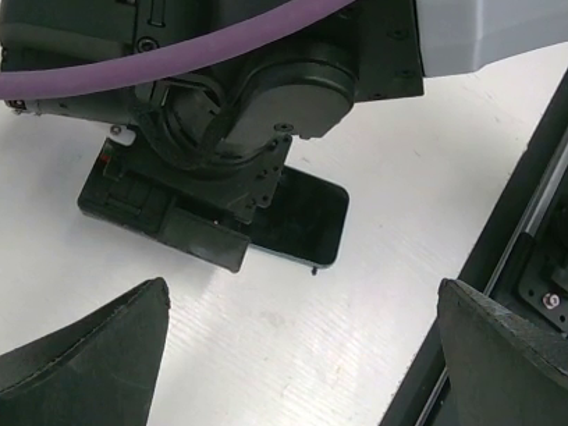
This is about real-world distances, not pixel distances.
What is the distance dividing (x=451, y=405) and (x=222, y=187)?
0.273 m

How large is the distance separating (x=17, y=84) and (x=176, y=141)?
0.089m

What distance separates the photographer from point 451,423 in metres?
0.431

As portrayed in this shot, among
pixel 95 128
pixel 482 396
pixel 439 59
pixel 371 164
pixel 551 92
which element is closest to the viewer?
pixel 482 396

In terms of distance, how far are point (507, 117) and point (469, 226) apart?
0.411 feet

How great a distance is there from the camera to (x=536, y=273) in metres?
0.483

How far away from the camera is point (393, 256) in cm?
45.4

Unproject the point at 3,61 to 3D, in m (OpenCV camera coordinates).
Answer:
(-0.100, -0.054, 0.199)

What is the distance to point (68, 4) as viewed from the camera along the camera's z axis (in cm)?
18.9

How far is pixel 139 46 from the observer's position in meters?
0.191

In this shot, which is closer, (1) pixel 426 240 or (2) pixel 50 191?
(2) pixel 50 191

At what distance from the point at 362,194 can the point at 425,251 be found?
0.242 feet

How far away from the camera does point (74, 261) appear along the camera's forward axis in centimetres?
37.8

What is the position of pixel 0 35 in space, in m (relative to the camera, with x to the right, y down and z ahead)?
(-0.096, -0.060, 0.189)

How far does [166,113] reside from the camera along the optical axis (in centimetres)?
24.5

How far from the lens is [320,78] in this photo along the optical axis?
159 mm

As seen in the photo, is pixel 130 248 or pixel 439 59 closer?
pixel 439 59

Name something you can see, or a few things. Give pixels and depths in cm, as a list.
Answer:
- phone (305, 220): 42.9 cm
